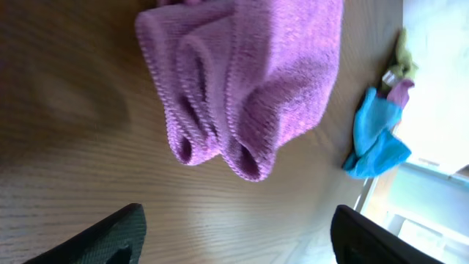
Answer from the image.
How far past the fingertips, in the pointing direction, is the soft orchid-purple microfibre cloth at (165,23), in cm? 4.2 cm.
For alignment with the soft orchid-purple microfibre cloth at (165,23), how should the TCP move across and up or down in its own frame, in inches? You'd move 1.2 in to the left and 2.7 in up.
